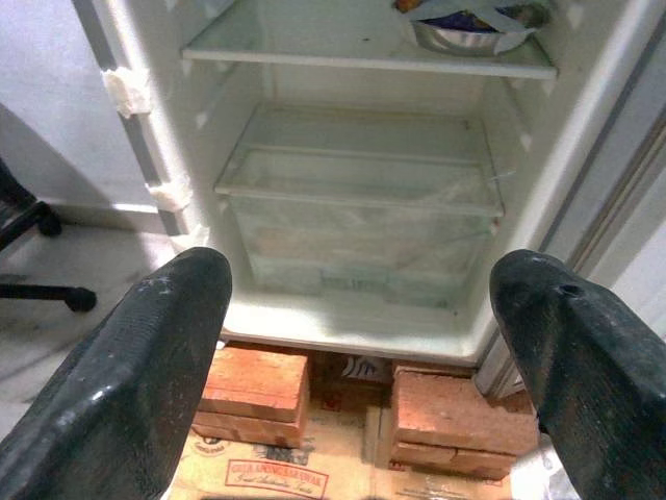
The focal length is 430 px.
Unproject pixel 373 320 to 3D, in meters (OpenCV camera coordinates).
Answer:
(0.058, 0.122, 0.680)

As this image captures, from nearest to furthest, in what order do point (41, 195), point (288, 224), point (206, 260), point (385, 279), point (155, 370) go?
point (155, 370) < point (206, 260) < point (288, 224) < point (385, 279) < point (41, 195)

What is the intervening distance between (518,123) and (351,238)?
0.263 metres

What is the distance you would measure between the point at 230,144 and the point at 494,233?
38.7 centimetres

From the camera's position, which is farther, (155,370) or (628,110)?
(628,110)

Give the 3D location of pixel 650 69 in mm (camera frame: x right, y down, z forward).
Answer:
(223, -125, 296)

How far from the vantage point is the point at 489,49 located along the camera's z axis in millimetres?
402

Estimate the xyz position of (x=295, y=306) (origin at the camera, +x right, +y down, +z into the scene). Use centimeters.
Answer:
(-7.1, 10.3, 69.8)

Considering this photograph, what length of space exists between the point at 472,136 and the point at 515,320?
0.628m

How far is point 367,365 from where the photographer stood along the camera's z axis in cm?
86.6

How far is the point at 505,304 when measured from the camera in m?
0.092

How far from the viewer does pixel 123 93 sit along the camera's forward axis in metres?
0.373

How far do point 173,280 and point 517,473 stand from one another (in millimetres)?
850

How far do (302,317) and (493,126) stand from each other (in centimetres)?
41.2

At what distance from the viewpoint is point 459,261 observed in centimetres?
62.2

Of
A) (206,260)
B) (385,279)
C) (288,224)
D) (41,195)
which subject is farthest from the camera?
(41,195)

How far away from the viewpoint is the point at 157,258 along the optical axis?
3.458 ft

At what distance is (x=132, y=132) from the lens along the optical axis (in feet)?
1.327

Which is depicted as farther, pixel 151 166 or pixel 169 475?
pixel 151 166

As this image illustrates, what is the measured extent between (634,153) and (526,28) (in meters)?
0.164

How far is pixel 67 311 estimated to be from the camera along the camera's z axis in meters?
0.943

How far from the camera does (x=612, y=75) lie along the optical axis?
1.059 feet
